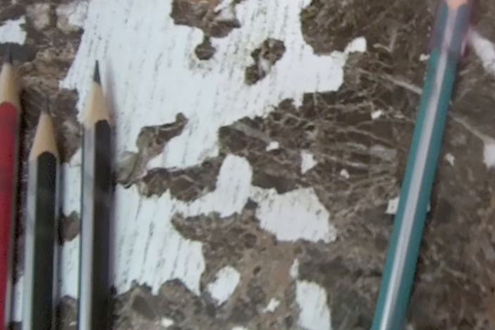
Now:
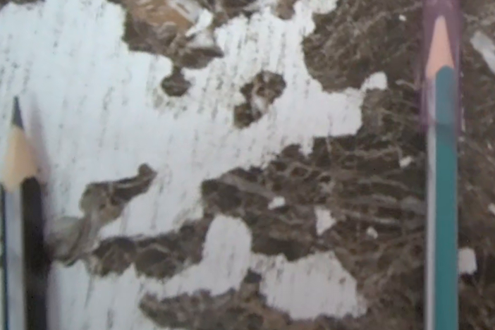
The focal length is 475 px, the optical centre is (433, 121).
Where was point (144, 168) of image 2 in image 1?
[179, 116]
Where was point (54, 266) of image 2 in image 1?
[117, 187]
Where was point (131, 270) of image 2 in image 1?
[167, 193]
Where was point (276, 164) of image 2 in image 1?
[274, 115]
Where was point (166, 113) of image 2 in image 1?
[197, 73]
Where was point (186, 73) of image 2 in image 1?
[213, 41]
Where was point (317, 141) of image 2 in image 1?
[306, 96]
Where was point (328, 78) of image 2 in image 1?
[319, 43]
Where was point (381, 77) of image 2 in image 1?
[361, 42]
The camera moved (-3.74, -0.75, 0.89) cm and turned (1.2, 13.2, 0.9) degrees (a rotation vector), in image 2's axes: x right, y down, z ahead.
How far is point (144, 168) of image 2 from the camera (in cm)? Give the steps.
Match in image 1: (179, 116)
Lens distortion: small
Corrected for the turn = (179, 116) rotated by (-1.2, -13.2, -0.9) degrees = (15, 132)
Shift in x = 15 - 144 = -129 px
Pixels from centre = 15 - 433 = -418 px
Depth = (focal length * move right - pixels from centre * move ahead) / shift = (475 * (-3.74) - (-418) * 0.89) / (-129) = (-1776.5 - (-372.02)) / (-129) = -1404.48 / (-129) = 10.9 cm
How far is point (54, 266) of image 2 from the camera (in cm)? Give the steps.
Match in image 1: (117, 187)
Lens distortion: small, but non-square pixels can throw off triangulation
Depth by eye ~ 10.4 cm
